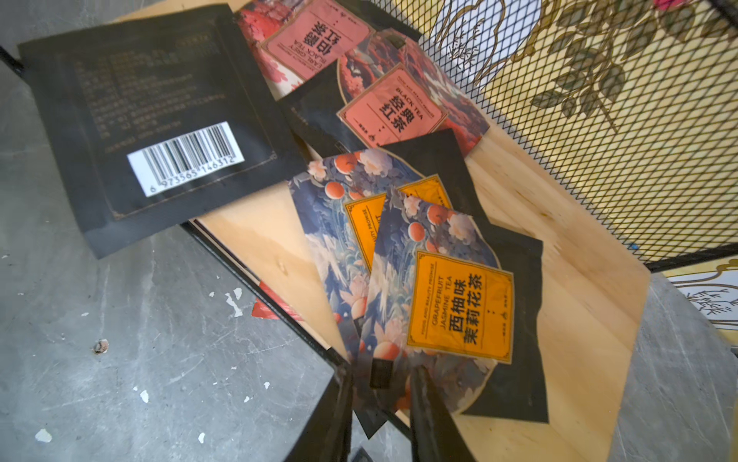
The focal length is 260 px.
(1) i wonder if the barcode at pixel (x=167, y=164) is wider than 2 inches
(Y/N)
Solution: N.
(2) Depth to the black-backed tea bag at pixel (x=167, y=132), please. Give it in inches.
Solution: 3.9 inches.
(3) How far back from the lens is the barcode at pixel (x=167, y=164), in inches?
Solution: 3.8 inches.
(4) I'd like to know the distance between the barcode at pixel (x=167, y=164) and the black-backed tea bag at pixel (x=167, y=132). Give it in inches.
Solution: 0.5 inches.
